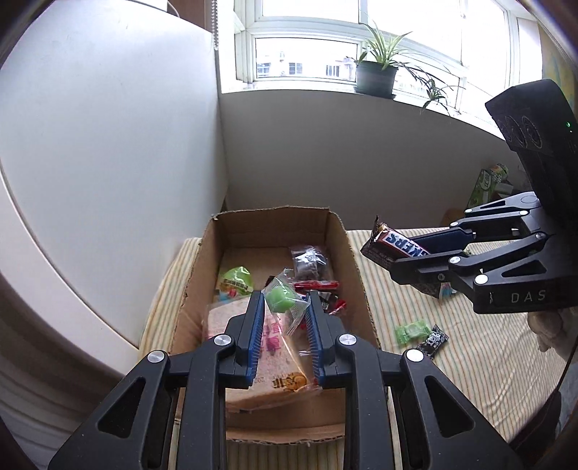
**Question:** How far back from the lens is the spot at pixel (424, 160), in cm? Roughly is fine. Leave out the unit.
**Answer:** 68

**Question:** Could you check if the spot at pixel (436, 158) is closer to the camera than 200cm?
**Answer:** Yes.

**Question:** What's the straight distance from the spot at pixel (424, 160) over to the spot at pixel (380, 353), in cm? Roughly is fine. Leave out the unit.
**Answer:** 86

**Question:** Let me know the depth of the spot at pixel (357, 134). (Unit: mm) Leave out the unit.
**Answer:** 631

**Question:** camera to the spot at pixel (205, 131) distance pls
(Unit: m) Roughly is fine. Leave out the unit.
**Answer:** 0.46

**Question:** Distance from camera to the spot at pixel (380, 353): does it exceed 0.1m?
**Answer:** No.

